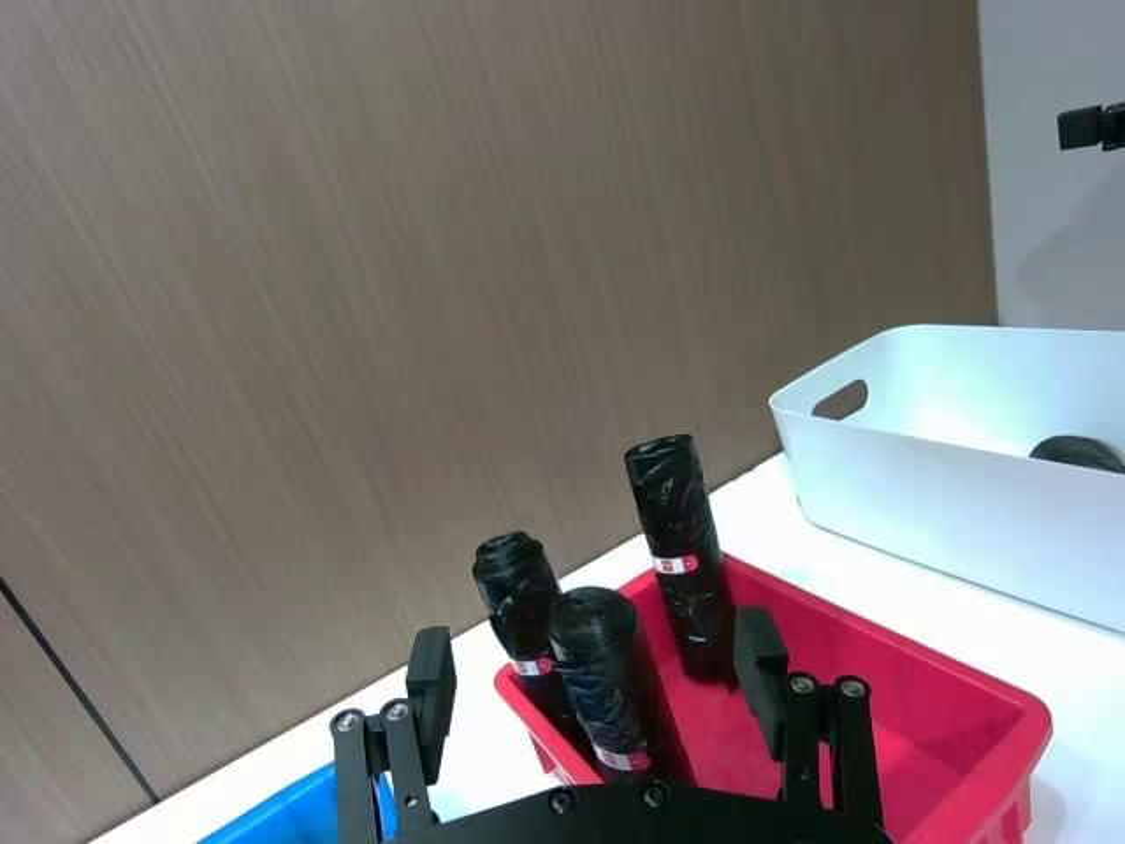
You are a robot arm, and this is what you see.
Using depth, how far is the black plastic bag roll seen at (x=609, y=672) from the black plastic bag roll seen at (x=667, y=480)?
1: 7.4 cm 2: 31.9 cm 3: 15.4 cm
3
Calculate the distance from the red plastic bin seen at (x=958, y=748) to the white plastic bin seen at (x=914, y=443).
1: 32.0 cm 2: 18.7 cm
2
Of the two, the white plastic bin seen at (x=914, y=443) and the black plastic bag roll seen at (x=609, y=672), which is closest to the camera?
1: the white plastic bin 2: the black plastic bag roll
2
